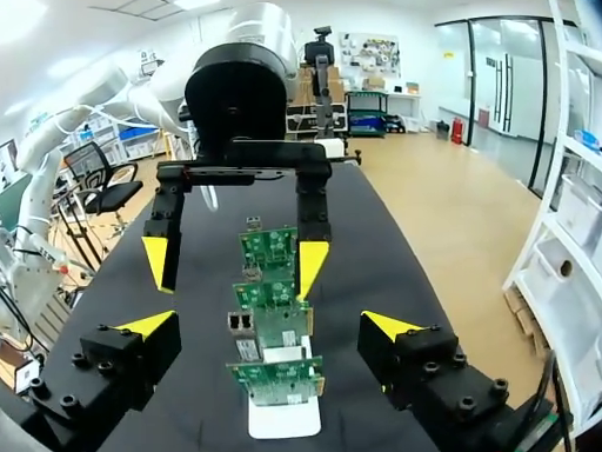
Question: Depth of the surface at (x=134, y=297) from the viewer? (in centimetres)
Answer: 37.5 cm.

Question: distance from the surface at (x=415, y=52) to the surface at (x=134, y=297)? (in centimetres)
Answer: 491.2 cm.

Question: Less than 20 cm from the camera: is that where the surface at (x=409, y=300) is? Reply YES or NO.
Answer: NO.

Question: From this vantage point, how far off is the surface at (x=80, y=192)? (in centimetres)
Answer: 126.6 cm.

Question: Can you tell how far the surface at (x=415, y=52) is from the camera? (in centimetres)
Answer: 325.4 cm.

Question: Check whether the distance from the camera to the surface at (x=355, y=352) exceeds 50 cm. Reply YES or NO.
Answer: NO.

